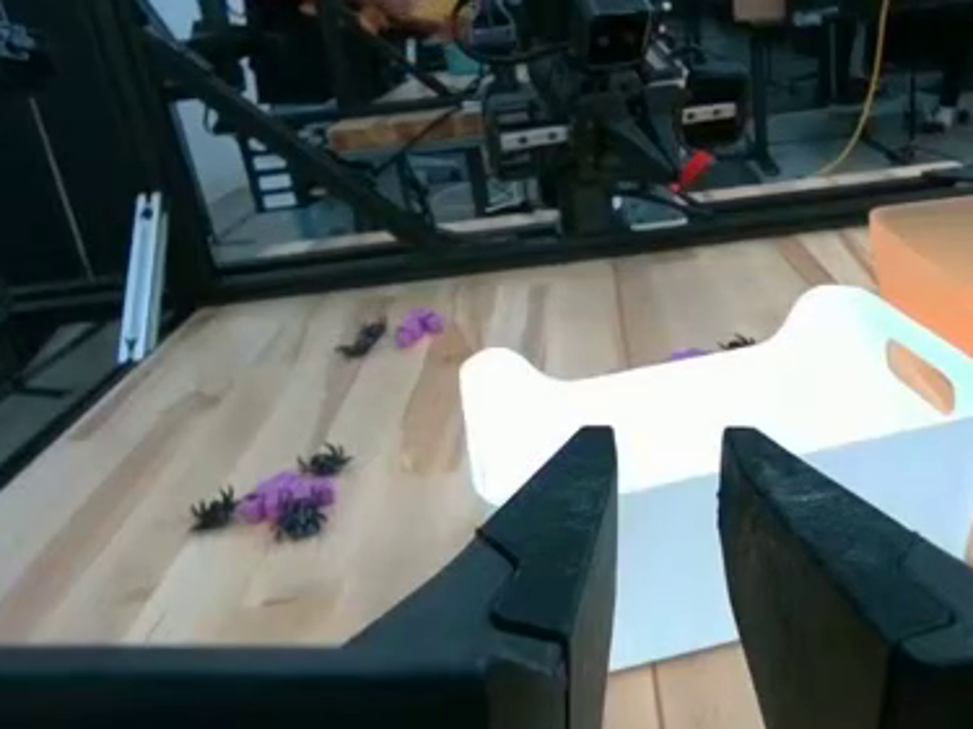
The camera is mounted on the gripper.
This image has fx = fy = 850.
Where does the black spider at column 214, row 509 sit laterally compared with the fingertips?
21.2 centimeters left.
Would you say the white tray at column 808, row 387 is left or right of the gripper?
Right.
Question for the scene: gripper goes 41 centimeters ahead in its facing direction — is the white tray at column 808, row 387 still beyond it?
No.
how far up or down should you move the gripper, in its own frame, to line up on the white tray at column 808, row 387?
11.6 centimeters down.
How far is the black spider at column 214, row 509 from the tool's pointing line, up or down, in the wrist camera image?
17.9 centimeters down.
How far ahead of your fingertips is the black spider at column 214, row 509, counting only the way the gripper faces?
27.9 centimeters.
